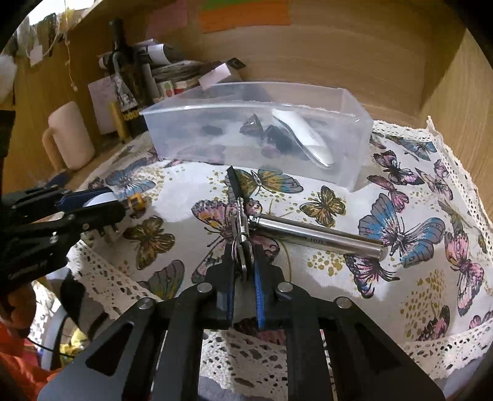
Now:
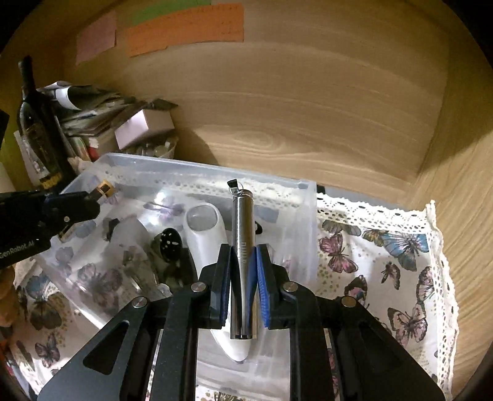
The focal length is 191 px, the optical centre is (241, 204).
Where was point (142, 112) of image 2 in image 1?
[224, 64]
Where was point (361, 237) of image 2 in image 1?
[384, 137]
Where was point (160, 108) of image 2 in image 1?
[234, 66]
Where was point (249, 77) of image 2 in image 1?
[295, 47]
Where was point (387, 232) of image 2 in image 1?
[402, 138]
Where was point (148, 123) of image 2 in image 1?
[230, 71]
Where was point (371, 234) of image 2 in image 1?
[391, 138]
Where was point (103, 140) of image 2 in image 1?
[189, 84]
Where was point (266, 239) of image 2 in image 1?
[323, 131]
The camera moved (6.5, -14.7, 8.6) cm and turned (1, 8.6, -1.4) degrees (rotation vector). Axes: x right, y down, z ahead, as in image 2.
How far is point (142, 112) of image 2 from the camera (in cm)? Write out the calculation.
Same point in image 1: (224, 64)
Lens distortion: too large to triangulate
Depth by eye ≈ 21.5 cm
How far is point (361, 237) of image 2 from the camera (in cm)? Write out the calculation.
Same point in image 1: (384, 137)
Lens distortion: too large to triangulate
Depth by eye ≈ 20.1 cm
